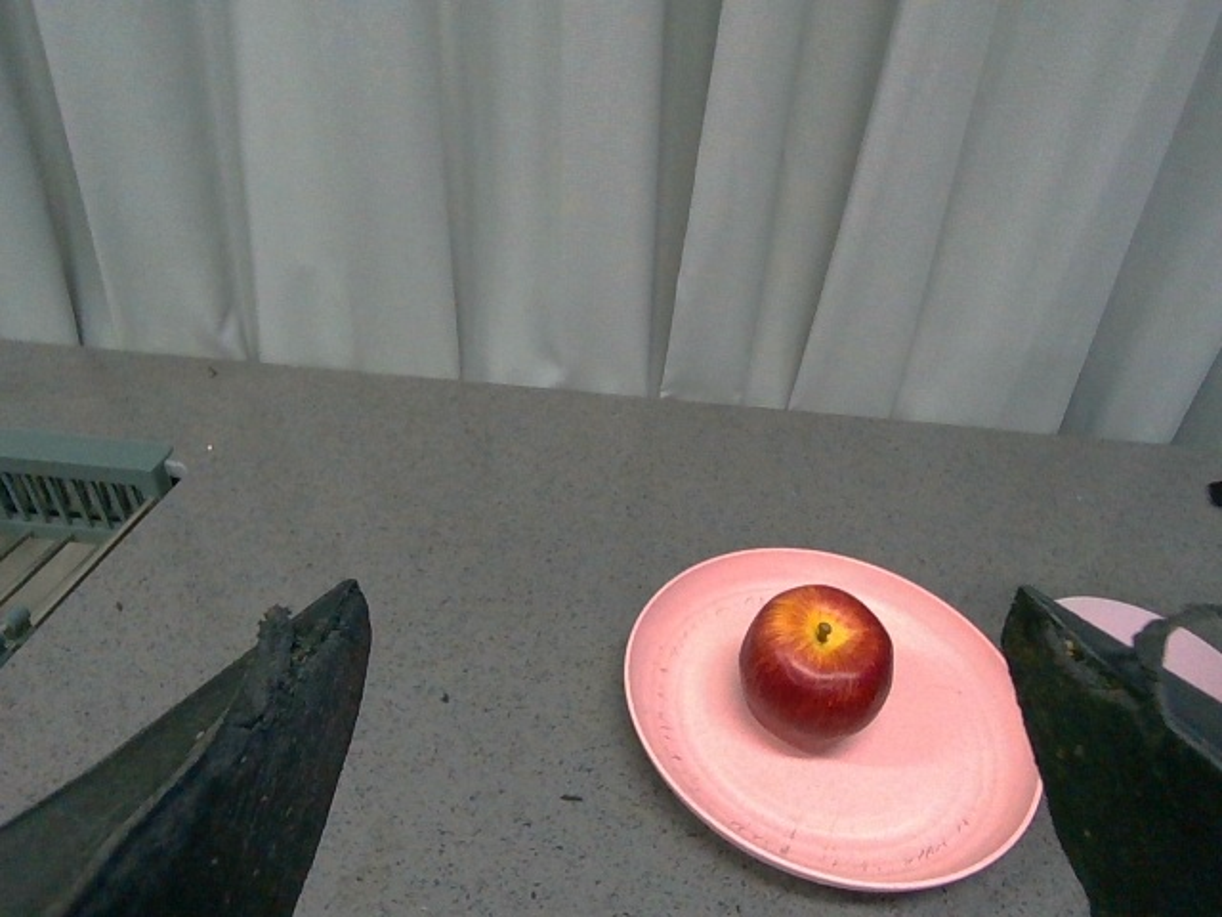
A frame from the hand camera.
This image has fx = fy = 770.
Input: Which lies at a shorter distance from the camera: the apple or the bowl?
Output: apple
Input: how wide the apple is? Report lengths in centimetres. Digits only.
Output: 7
Input: How far is the grey slatted grille at (x=77, y=488) located from the apple at (x=820, y=661)? Report lengths in centimetres. Digits only.
Output: 59
Input: Nearer to camera: the plate, or the grey slatted grille?
Output: plate
